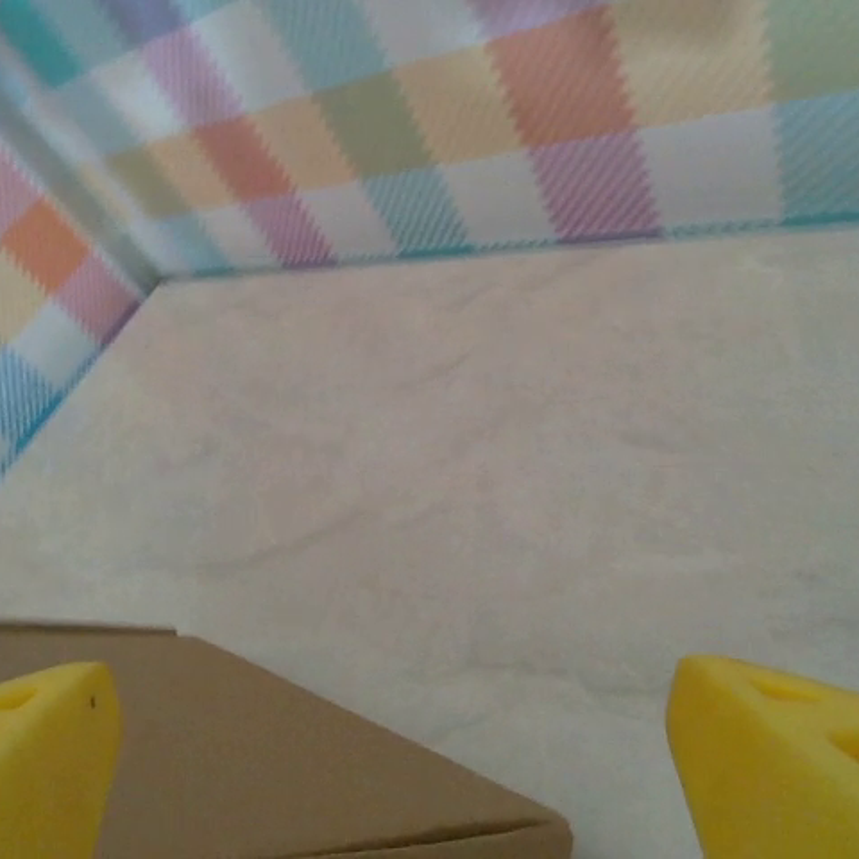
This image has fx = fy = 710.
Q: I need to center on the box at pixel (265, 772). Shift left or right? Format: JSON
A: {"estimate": "left"}
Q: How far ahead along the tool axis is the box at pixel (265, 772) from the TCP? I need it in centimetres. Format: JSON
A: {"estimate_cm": 9.8}
